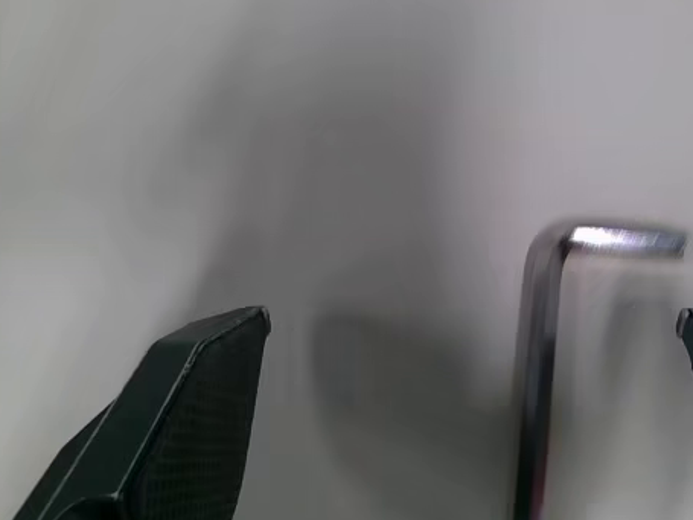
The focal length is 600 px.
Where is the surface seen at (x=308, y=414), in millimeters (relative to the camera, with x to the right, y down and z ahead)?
(-7, 27, 106)

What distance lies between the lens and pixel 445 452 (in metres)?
0.103

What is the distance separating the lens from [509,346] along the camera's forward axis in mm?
107

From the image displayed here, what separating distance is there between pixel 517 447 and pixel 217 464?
0.054 m

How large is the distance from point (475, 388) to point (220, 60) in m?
0.086

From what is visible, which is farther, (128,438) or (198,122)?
(198,122)

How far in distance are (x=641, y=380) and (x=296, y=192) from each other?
0.241ft

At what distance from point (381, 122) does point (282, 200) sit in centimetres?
2.6

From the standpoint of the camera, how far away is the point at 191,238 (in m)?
0.119

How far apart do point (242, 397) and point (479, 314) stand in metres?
0.046

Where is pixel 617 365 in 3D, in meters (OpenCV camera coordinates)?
(0.049, 0.019, 0.104)

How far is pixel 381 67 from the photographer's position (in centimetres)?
12.7

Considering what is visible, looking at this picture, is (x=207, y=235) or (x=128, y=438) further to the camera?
(x=207, y=235)

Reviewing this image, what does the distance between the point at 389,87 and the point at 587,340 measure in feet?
0.211

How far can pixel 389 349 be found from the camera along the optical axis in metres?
0.109

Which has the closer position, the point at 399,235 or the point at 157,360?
the point at 157,360

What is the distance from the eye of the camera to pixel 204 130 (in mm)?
126

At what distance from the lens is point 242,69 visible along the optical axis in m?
0.130

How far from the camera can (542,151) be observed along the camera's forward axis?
0.387 ft

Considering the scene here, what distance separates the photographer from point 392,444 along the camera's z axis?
0.340 ft

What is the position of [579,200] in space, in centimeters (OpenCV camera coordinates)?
(4.5, -1.2, 11.4)
